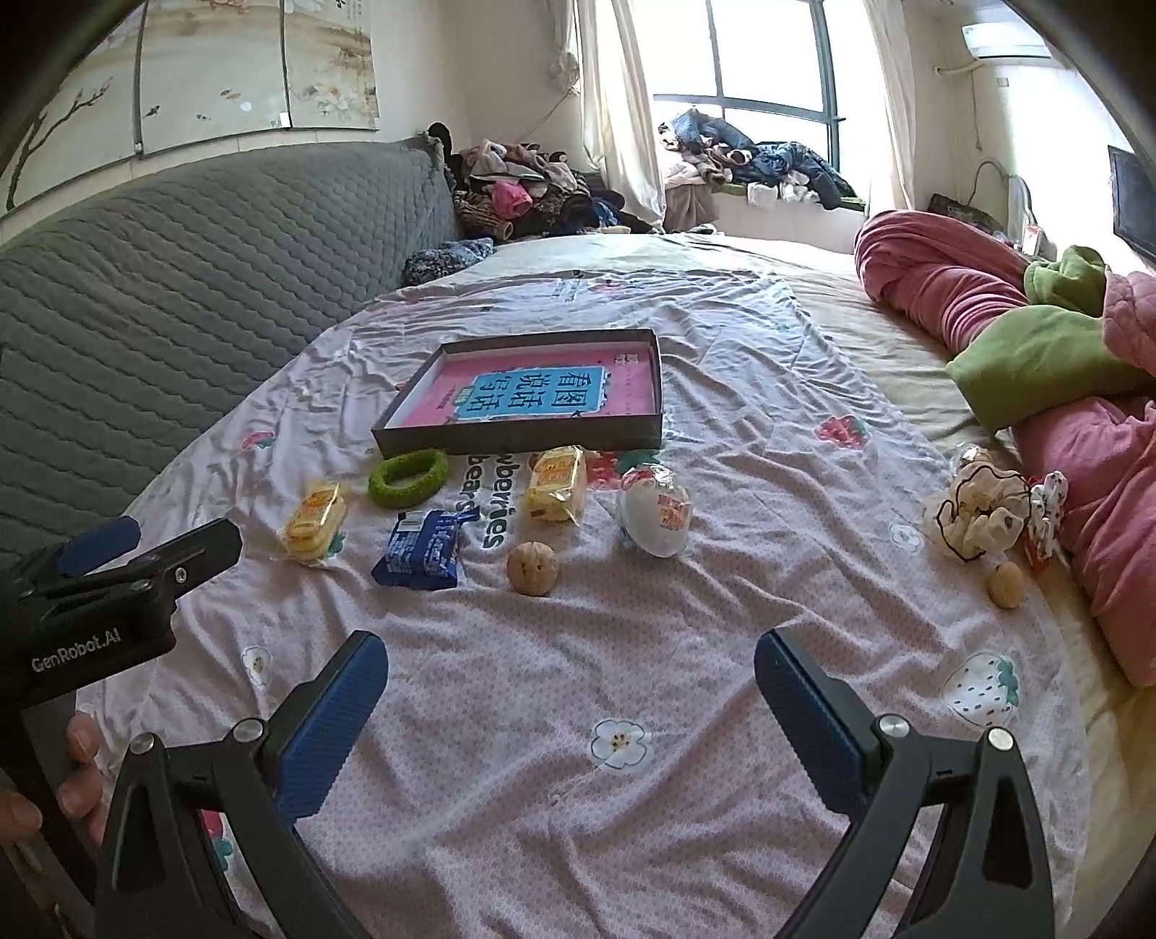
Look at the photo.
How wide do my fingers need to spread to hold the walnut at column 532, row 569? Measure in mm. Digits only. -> 35
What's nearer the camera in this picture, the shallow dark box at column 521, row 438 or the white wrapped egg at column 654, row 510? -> white wrapped egg
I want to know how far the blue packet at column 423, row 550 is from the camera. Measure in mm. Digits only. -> 302
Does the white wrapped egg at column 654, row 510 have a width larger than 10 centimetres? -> No
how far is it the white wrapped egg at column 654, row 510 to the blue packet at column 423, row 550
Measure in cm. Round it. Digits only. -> 16
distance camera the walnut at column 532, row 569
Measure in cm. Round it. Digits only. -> 28
